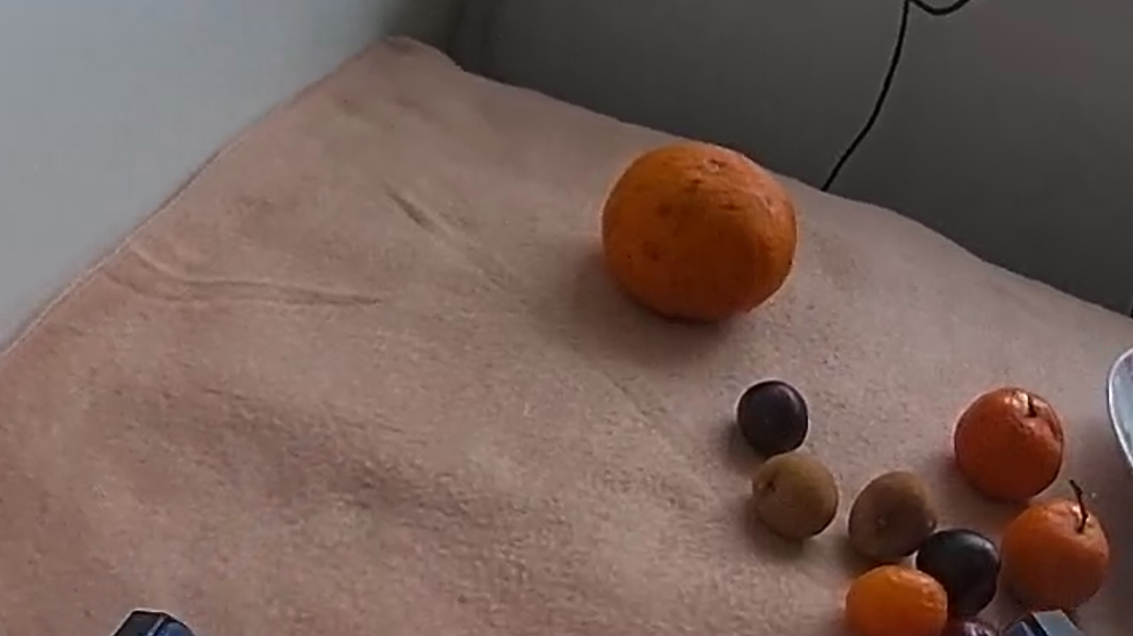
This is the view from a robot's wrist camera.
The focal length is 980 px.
<question>Can the hand, opened 10 cm, get around the small orange fruit near (692,220)? Reply YES or NO.</question>
<answer>YES.</answer>
<question>Range to the pink cloth? In centimetres, please. Tell me briefly.</question>
<answer>That's 27.7 cm.</answer>
